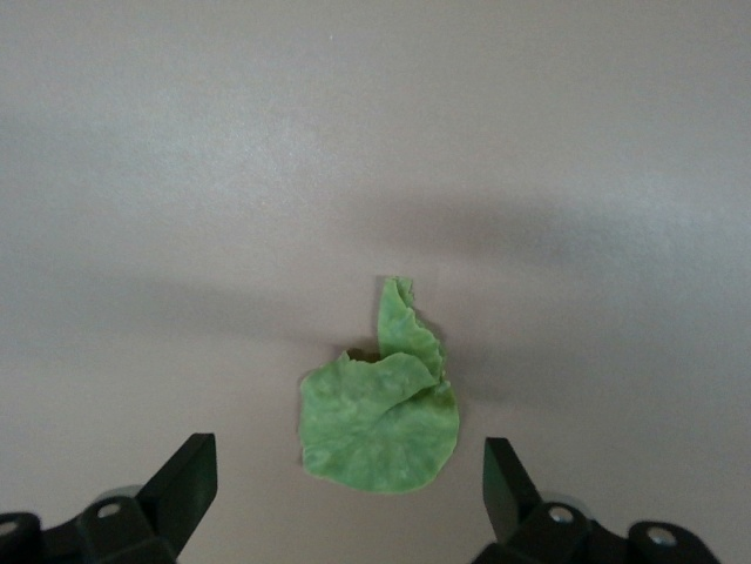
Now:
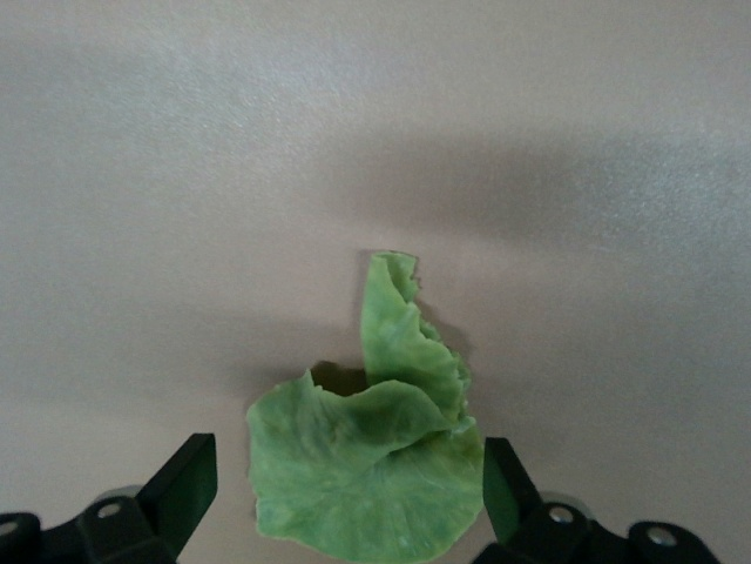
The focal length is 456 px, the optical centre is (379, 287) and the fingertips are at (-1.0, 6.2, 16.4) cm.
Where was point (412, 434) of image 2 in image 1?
[412, 390]
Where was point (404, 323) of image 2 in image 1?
[405, 320]
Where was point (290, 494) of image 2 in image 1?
[329, 439]
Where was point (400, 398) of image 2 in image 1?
[404, 365]
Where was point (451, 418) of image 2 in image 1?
[436, 379]
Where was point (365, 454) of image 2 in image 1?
[382, 403]
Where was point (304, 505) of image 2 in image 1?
[338, 448]
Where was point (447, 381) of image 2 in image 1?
[432, 356]
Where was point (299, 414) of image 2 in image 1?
[338, 380]
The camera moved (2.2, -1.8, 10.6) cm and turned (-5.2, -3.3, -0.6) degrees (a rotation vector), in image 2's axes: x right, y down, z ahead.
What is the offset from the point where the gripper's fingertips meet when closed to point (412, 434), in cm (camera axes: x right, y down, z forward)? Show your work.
In image 1: (412, 390)
Lens distortion: small
With the camera's turn undone = (412, 390) rotated by (5.2, 3.3, 0.6) degrees = (437, 348)
Disparity in y = 348 − 434 = -86 px
Pixels from centre = 348 − 287 = 61 px
Depth = (focal length × move down − pixels from centre × move ahead) / disparity = (456 × (-1.8) − 61 × 10.6) / (-86) = (-820.8 − 646.6) / (-86) = -1467.4 / (-86) = 17.1 cm
Right of the camera = (x − centre x) × depth / focal length = (412 − 379) × 17.1 / 456 = 1.2 cm
Down from the camera = (y − centre y) × depth / focal length = (434 − 287) × 17.1 / 456 = 5.5 cm
From the fingertips = (right, down, depth) − fingertips = (1.2, 5.5, 17.1) − (-1.0, 6.2, 16.4) = (2.2, -0.7, 0.7) cm
Would closing now pinch that exact spot? maybe
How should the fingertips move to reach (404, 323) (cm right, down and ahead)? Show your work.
In image 1: (405, 320)
Lens distortion: small
With the camera's turn undone = (405, 320) rotated by (5.2, 3.3, 0.6) degrees = (431, 279)
Disparity in y = 279 − 323 = -44 px
Pixels from centre = 279 − 287 = -8 px
Depth = (focal length × move down − pixels from centre × move ahead) / disparity = (456 × (-1.8) − (-8) × 10.6) / (-44) = (-820.8 − (-84.8)) / (-44) = -736 / (-44) = 16.7 cm
Right of the camera = (x − centre x) × depth / focal length = (404 − 379) × 16.7 / 456 = 0.9 cm
Down from the camera = (y − centre y) × depth / focal length = (323 − 287) × 16.7 / 456 = 1.3 cm
From the fingertips = (right, down, depth) − fingertips = (0.9, 1.3, 16.7) − (-1.0, 6.2, 16.4) = (1.9, -4.9, 0.3) cm
Would closing now pinch that exact spot? no
